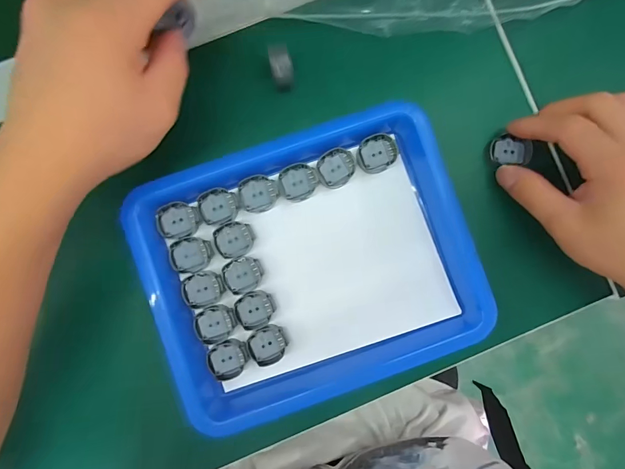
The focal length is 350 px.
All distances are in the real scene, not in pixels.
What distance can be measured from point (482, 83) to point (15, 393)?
39.6 centimetres

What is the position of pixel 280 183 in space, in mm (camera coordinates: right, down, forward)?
(-23, -36, 253)

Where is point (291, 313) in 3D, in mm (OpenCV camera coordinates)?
(-15, 58, 257)

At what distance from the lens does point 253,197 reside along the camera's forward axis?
0.253 m

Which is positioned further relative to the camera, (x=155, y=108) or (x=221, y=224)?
(x=221, y=224)

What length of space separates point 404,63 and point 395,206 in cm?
14.1

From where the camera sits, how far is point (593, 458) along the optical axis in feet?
3.306

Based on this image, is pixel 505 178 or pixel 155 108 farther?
pixel 505 178

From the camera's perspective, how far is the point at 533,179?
9.46 inches

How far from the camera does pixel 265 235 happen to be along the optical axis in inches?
10.09

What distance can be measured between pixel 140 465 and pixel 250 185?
217 millimetres

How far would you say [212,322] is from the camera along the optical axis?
0.250 metres

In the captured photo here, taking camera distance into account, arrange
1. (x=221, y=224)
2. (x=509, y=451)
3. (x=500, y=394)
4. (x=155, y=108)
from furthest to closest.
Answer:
1. (x=500, y=394)
2. (x=509, y=451)
3. (x=221, y=224)
4. (x=155, y=108)

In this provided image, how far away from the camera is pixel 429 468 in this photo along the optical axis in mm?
259

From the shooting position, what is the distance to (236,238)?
252 mm

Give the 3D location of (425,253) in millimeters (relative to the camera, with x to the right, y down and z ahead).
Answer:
(83, 14, 260)

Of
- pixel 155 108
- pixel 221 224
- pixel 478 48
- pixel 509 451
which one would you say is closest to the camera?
pixel 155 108

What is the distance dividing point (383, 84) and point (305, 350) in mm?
242

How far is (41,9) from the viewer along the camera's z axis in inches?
5.95

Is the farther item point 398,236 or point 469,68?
point 469,68

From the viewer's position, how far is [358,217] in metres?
0.263

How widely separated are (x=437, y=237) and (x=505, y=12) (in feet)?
0.593

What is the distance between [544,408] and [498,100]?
3.416 ft
